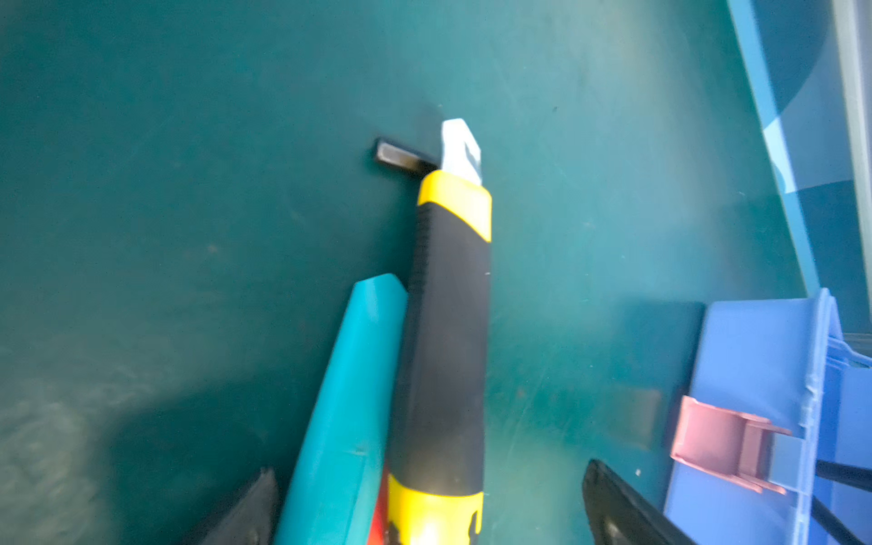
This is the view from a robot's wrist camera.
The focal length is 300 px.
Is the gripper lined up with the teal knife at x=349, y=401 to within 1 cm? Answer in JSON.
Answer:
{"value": false}
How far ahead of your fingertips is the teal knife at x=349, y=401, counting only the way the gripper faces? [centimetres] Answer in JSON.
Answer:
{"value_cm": 1.0}
